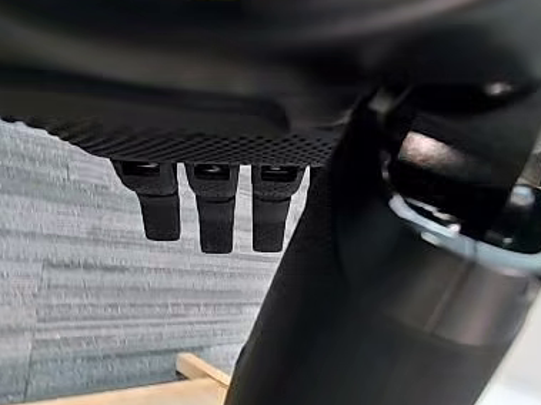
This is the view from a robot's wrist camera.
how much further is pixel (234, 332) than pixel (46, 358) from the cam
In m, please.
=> It's 0.226 m farther away.
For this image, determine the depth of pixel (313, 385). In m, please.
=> Roughly 0.069 m from the viewpoint.
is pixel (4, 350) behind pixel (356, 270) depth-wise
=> yes
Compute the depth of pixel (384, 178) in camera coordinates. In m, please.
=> 0.065 m from the camera.
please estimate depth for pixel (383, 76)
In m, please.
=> About 0.060 m from the camera.
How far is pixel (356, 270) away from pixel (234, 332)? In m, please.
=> It comes to 0.790 m.
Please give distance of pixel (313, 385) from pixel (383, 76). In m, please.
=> About 0.048 m.
